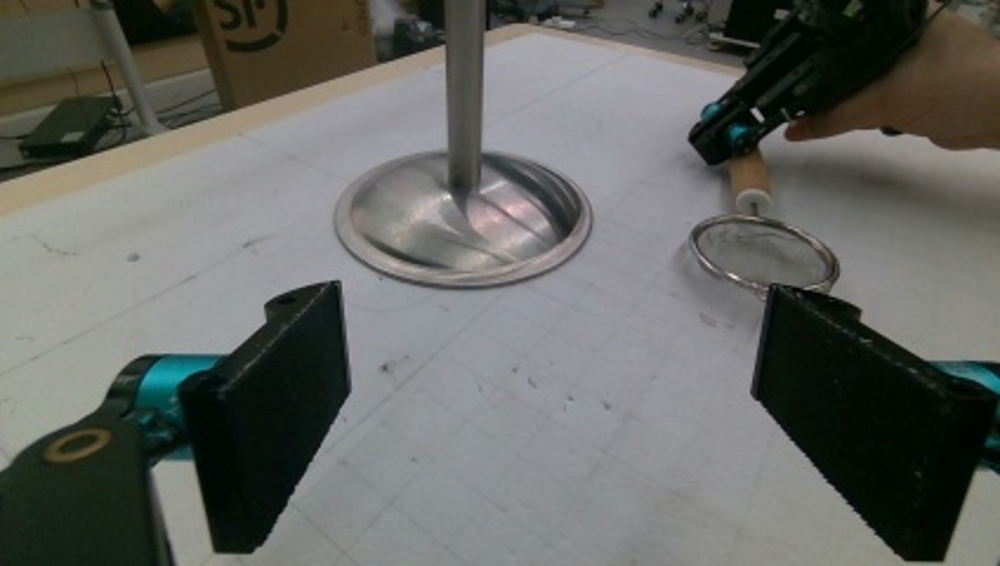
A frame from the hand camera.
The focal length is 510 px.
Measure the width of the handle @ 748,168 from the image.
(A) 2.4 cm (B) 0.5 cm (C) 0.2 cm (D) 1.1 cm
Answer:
A
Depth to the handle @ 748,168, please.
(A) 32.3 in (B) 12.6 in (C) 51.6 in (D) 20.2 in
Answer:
B
